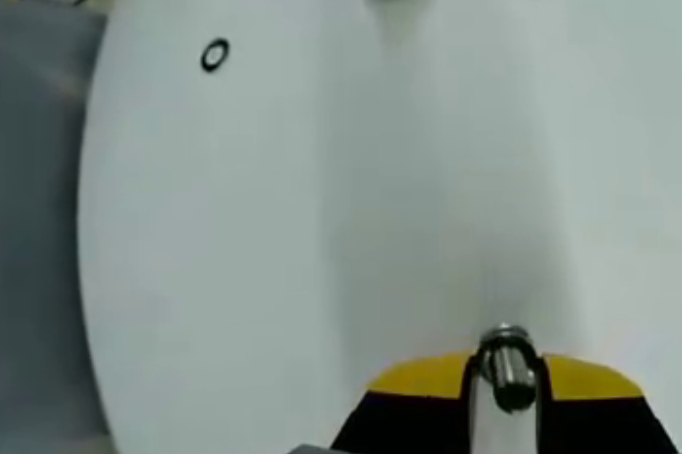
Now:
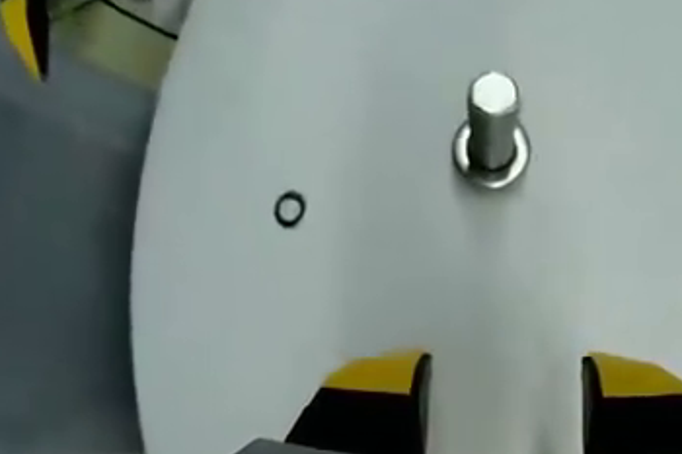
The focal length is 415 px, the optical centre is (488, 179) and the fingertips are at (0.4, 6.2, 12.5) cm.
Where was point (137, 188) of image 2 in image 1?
[84, 116]
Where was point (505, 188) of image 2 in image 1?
out of view
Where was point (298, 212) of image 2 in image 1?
[221, 55]
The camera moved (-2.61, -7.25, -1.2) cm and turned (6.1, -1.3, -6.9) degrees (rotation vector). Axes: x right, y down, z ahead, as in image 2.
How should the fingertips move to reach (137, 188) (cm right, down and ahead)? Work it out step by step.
In image 1: (84, 116)
Lens distortion: too large to triangulate
Depth by eye ≈ 20.1 cm
Right of the camera ≈ -23.2 cm
Down from the camera ≈ 0.6 cm
Offset = (right, down, depth) - fingertips = (-23.2, 0.6, 20.1) - (0.4, 6.2, 12.5) = (-23.6, -5.6, 7.6) cm
Between the fingers? no
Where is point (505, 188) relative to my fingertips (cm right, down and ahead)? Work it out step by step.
In image 1: out of view, so can't triangulate
Depth by eye ≈ 19.7 cm
Right of the camera = (x - centre x) · depth / focal length = (505 - 488) · 19.7 / 415 = 0.8 cm
Down from the camera = (y - centre y) · depth / focal length = (188 - 179) · 19.7 / 415 = 0.4 cm
Offset = (right, down, depth) - fingertips = (0.8, 0.4, 19.7) - (0.4, 6.2, 12.5) = (0.4, -5.8, 7.2) cm
Between the fingers? no
